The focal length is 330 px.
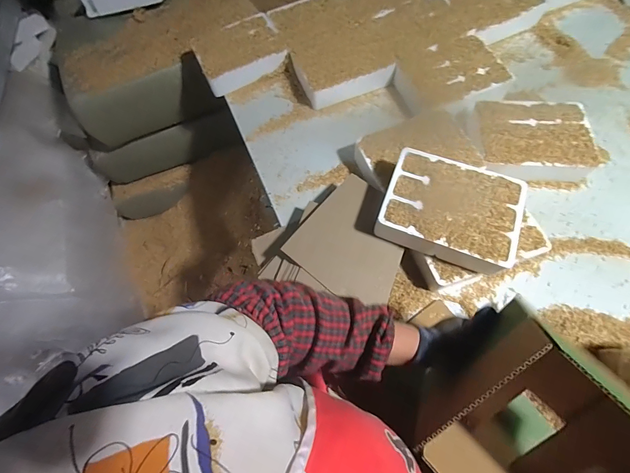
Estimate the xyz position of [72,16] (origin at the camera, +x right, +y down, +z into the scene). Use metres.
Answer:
(-0.964, -0.873, 1.201)

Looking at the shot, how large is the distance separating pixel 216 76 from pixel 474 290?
84.8 centimetres

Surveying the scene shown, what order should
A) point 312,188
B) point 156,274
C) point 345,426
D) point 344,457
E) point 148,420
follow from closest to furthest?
point 148,420 < point 344,457 < point 345,426 < point 312,188 < point 156,274

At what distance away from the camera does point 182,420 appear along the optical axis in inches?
6.97

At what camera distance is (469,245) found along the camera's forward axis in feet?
1.970

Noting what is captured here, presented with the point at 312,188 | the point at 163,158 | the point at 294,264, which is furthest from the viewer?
the point at 163,158

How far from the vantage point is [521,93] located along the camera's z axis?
938 millimetres

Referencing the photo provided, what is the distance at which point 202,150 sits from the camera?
4.526 feet

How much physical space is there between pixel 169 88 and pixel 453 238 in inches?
39.79

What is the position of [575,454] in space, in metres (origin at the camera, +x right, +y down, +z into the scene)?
(0.381, 0.318, 0.518)

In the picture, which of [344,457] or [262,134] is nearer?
[344,457]

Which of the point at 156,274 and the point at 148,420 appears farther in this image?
the point at 156,274

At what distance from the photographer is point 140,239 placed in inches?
59.70

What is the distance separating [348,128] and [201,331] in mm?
767

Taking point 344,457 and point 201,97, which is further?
point 201,97

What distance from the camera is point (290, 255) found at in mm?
669

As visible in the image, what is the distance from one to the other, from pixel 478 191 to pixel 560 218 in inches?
11.68

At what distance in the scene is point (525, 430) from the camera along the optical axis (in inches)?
24.27

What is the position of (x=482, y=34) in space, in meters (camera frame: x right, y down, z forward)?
(0.469, -0.570, 0.914)

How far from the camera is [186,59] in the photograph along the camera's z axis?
3.362ft

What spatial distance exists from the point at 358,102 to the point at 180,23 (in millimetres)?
748

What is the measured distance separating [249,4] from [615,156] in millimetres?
1180

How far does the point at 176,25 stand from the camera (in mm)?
1112
